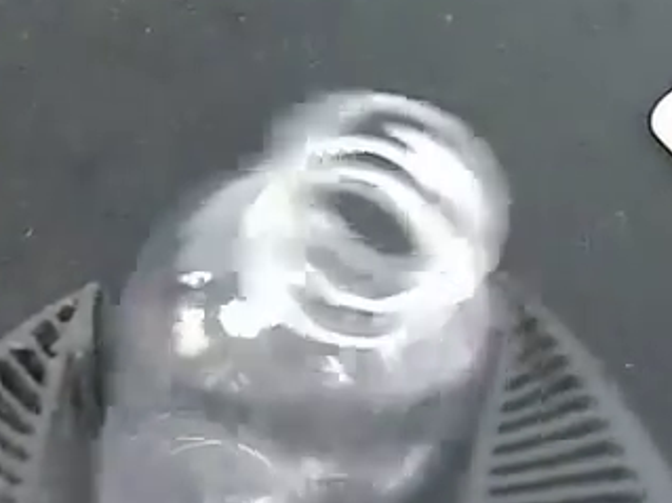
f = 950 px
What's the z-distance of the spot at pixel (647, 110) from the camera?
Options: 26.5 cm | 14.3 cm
26.5 cm
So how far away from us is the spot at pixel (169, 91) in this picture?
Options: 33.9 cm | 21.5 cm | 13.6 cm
21.5 cm
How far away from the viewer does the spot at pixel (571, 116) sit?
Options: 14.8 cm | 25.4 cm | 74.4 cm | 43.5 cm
25.4 cm
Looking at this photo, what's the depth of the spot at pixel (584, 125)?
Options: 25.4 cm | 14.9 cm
25.4 cm
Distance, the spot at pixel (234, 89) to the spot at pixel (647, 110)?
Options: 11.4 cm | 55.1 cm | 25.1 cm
11.4 cm
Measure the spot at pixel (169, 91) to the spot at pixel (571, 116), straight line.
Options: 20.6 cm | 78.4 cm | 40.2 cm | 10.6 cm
10.6 cm
